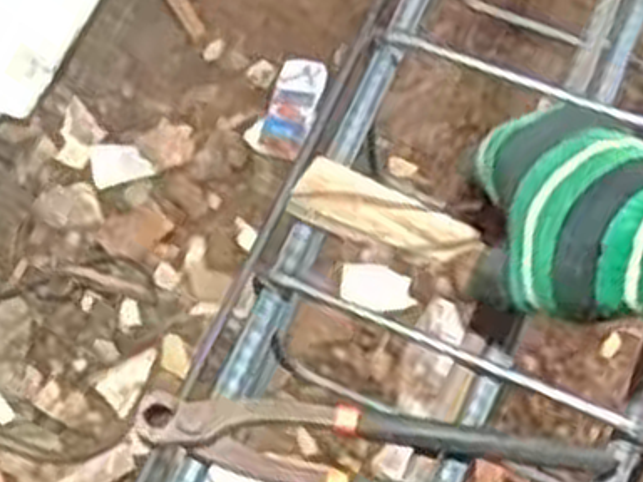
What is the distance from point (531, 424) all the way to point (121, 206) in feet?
1.716

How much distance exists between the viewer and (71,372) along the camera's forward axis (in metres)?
1.451

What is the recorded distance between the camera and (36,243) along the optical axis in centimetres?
151.3

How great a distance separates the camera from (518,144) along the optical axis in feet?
1.933

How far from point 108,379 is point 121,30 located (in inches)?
17.73

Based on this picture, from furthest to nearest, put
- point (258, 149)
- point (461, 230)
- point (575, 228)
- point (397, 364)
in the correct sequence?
1. point (258, 149)
2. point (397, 364)
3. point (461, 230)
4. point (575, 228)

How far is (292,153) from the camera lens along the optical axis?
1563 millimetres

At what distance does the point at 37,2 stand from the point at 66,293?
37.4cm

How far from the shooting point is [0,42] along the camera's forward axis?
1580 millimetres

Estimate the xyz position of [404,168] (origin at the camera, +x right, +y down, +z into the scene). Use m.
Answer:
(0.096, -0.084, 1.539)

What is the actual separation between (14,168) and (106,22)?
0.215 m

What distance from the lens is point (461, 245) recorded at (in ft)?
2.135

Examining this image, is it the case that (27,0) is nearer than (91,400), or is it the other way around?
(91,400)

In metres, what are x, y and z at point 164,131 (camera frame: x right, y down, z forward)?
(-0.187, -0.130, 1.575)

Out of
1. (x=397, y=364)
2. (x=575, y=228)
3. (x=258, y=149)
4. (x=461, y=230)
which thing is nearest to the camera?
(x=575, y=228)

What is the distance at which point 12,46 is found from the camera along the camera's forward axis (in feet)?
5.118

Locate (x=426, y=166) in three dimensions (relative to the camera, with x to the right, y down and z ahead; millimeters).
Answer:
(121, -86, 1542)

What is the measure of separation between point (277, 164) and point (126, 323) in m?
0.259

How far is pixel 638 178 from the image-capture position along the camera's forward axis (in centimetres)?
57.0

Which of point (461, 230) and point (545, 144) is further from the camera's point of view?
point (461, 230)

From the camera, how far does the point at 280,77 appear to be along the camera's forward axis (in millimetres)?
1597

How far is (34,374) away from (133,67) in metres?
0.402

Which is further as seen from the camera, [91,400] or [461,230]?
[91,400]
